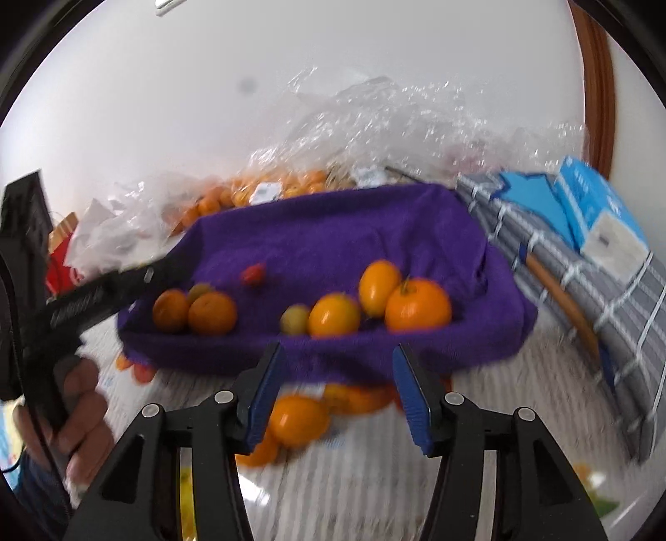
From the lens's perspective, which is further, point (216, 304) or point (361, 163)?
point (361, 163)

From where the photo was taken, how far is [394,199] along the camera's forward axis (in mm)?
281

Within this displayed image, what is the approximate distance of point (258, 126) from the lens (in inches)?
15.17

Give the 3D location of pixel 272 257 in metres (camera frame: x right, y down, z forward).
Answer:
(-0.071, -0.028, 0.269)

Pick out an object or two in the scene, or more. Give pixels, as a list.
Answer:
- grey checked cloth (583, 283)

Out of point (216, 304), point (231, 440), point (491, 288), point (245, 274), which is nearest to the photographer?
point (231, 440)

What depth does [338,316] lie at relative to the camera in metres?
0.166

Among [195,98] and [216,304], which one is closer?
[216,304]

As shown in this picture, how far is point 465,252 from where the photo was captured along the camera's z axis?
19.2 centimetres

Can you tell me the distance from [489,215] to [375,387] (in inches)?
7.51

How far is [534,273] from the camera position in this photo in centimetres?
16.8

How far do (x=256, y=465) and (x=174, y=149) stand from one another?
0.584m

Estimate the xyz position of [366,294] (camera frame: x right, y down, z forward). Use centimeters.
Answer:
(2.0, 0.8, 18.1)

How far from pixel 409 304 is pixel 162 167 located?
60.3 centimetres

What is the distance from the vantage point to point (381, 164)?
0.324 m

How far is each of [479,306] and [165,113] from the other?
63.0 cm

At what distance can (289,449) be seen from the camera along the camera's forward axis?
0.430ft

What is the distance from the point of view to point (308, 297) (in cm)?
21.7
